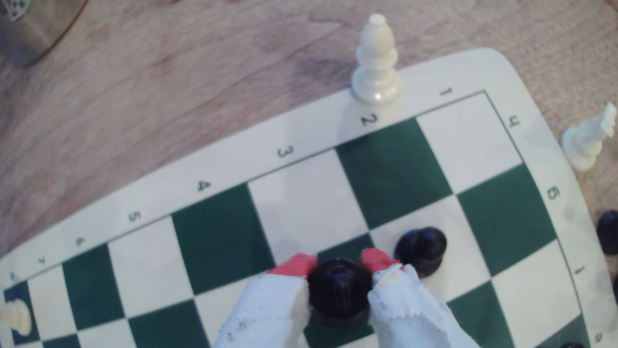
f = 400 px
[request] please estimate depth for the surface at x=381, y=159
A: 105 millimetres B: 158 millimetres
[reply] B
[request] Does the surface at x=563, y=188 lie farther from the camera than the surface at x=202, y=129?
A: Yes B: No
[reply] B
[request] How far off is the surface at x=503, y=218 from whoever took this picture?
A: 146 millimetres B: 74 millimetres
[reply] A
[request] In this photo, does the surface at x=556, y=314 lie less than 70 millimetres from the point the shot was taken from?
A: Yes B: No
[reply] B
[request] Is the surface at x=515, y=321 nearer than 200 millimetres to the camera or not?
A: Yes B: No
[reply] A
